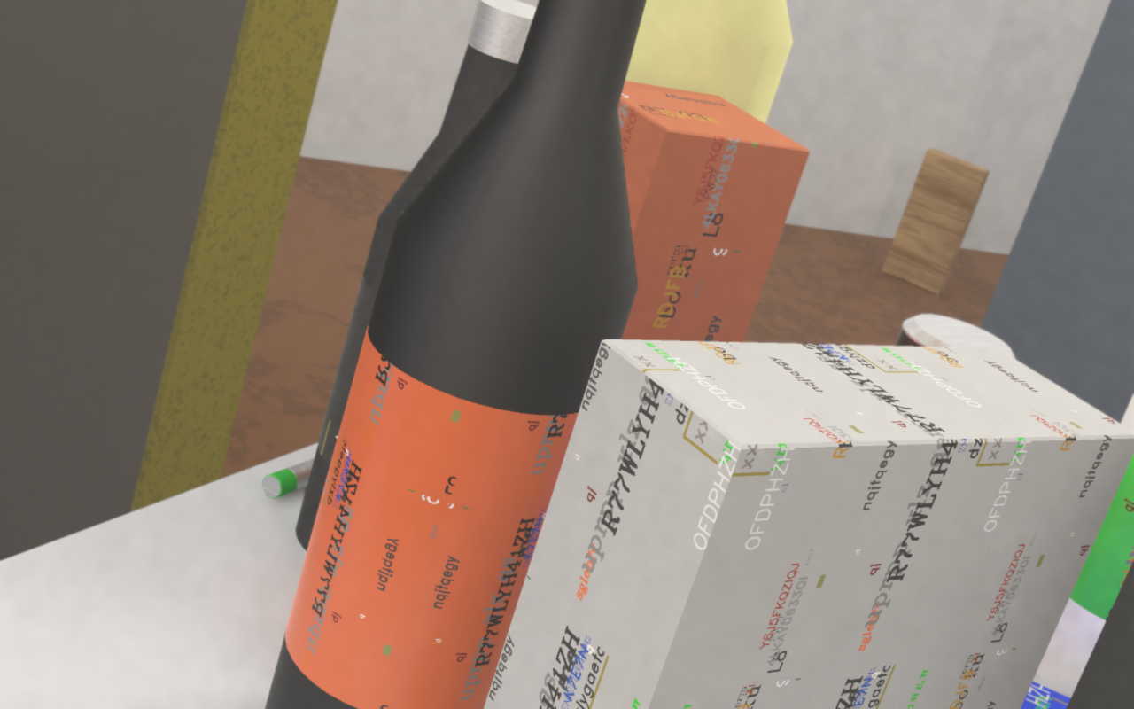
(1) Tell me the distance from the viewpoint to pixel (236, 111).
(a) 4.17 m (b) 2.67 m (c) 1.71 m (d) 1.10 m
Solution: (c)
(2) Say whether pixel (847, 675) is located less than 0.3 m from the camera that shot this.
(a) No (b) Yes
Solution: (a)
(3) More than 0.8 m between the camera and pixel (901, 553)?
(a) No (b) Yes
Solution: (a)
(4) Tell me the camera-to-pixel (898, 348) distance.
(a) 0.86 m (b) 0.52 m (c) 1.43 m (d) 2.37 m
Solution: (b)
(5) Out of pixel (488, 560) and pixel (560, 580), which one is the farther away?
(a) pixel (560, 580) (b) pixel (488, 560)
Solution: (b)
